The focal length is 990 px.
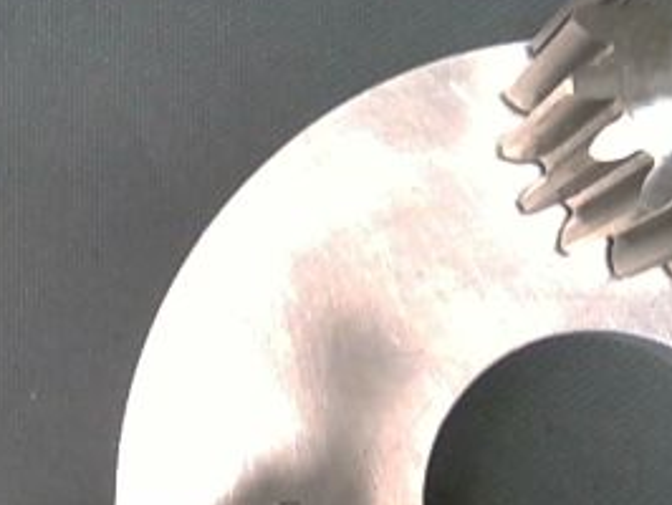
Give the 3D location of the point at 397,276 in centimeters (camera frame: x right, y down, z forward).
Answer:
(0.8, 0.3, 13.2)

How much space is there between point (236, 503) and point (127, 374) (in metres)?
0.028

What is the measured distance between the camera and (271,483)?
0.402ft

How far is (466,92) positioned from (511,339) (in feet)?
0.116

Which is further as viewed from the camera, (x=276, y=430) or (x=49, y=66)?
(x=49, y=66)

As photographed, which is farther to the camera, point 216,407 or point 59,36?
point 59,36

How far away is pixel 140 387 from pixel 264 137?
4.5 cm

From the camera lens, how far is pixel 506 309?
0.135m

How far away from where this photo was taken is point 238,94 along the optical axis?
0.149 meters

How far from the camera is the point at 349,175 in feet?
0.441

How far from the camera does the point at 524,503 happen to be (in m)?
0.144

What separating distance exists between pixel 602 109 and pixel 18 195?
3.12 inches

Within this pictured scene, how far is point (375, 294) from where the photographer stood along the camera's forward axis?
0.429ft

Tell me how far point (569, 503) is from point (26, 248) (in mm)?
87

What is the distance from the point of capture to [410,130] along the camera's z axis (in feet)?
0.459

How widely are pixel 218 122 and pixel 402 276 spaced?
3.8 cm

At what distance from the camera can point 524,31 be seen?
0.159 metres

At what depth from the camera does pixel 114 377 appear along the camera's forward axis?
13.8 centimetres

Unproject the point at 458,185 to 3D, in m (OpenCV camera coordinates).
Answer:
(0.016, -0.009, 0.138)

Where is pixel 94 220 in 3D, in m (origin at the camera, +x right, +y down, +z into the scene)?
(-0.035, -0.005, 0.141)

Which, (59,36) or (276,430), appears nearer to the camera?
(276,430)
